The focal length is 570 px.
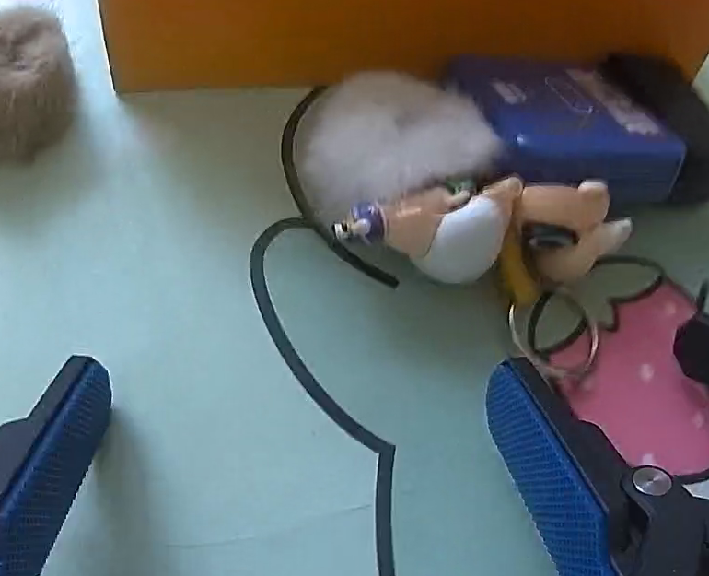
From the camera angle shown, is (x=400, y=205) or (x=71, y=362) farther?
(x=400, y=205)

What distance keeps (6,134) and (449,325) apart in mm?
136

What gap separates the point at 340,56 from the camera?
17.5 cm

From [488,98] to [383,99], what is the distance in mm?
34

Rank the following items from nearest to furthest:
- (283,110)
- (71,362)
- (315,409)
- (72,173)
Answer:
(71,362) < (315,409) < (72,173) < (283,110)

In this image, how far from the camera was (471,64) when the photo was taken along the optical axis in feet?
0.573

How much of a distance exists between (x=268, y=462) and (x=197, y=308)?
0.138ft

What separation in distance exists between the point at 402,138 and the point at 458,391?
0.208ft

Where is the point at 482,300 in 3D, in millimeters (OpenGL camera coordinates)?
(34, -4, -150)

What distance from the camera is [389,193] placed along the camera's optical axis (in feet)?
0.431

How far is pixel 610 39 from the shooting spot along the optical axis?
0.184 meters

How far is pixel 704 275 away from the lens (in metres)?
0.169

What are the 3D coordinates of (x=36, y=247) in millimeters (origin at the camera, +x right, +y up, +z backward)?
(-86, 9, -136)

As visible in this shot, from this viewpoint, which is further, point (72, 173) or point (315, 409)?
point (72, 173)

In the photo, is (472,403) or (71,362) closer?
(71,362)

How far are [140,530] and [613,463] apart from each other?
3.62 inches

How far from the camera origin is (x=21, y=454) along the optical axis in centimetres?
7.6

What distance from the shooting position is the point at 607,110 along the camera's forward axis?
0.526 feet

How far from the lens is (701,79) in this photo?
0.242 metres

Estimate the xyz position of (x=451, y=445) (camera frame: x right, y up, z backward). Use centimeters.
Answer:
(2.3, -3.7, -12.8)

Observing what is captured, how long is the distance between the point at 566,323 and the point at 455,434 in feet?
0.155

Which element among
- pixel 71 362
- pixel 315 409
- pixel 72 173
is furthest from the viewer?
pixel 72 173

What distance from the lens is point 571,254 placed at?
5.58 inches
